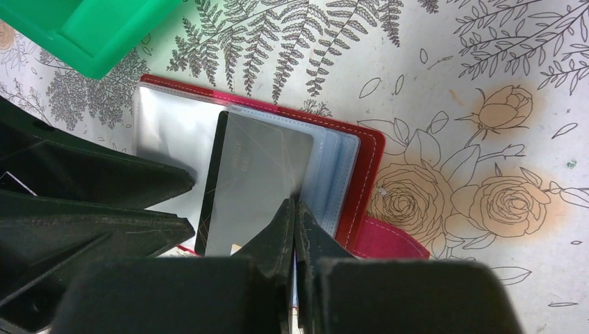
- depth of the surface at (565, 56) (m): 0.11
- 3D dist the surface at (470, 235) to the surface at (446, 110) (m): 0.06
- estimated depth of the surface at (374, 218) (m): 0.15
